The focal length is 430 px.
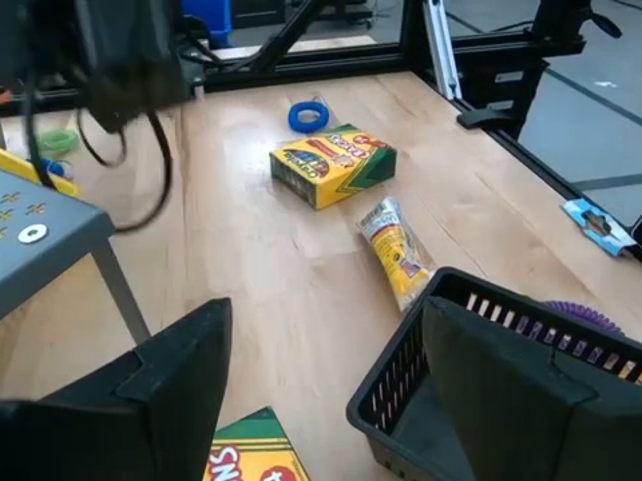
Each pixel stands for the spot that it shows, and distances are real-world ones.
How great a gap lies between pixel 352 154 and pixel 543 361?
34.5cm

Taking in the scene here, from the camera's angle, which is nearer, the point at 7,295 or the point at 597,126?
the point at 7,295

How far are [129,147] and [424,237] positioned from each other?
0.331 meters

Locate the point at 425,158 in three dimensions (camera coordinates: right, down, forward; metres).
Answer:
(0.106, -0.084, 0.451)

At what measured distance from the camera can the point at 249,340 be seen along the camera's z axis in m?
0.275

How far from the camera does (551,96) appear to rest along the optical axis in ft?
8.623

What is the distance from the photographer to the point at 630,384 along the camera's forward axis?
0.216 feet

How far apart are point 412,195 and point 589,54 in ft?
11.629

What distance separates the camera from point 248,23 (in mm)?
3102

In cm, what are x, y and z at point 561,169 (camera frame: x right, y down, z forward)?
(107.6, -32.2, 201.9)

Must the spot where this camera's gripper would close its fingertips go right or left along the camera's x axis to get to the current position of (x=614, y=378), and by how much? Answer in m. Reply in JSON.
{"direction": "right", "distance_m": 0.041}

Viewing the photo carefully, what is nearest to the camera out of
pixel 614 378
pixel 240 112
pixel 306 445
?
pixel 614 378

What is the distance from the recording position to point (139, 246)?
0.342m

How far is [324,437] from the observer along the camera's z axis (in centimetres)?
22.8

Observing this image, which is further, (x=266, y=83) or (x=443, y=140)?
(x=266, y=83)

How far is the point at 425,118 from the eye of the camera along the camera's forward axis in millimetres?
522

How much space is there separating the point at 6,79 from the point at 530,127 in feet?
8.093

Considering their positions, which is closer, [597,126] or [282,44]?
[282,44]

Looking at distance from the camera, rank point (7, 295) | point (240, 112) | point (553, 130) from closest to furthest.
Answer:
point (7, 295) < point (240, 112) < point (553, 130)

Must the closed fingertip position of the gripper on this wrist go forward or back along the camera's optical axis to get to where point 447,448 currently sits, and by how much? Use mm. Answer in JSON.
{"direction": "forward", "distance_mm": 113}

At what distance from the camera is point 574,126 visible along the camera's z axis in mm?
2343

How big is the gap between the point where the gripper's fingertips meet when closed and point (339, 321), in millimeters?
182

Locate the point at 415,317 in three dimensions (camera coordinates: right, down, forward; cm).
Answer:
(4.8, 4.0, 22.6)

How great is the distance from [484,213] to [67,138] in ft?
1.478

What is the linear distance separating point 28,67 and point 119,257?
146 millimetres

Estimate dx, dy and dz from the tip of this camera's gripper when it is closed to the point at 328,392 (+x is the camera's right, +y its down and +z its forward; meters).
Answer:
(0.001, 0.067, 0.139)

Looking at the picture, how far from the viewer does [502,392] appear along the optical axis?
0.075 meters
